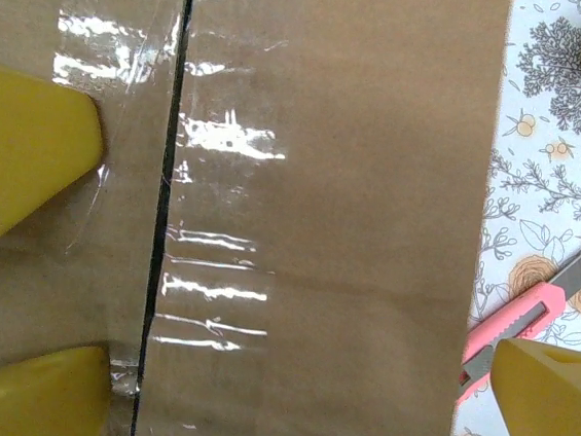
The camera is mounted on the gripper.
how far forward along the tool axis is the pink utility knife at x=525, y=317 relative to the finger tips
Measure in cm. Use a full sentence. The forward offset of the pink utility knife at x=525, y=317 from the gripper's fingertips along the tool axis is 13.5 centimetres.
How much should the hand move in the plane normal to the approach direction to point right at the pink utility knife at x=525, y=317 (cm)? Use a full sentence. The sideways and vertical offset from the gripper's axis to the pink utility knife at x=525, y=317 is 15.0 centimetres right and 10.2 centimetres down.
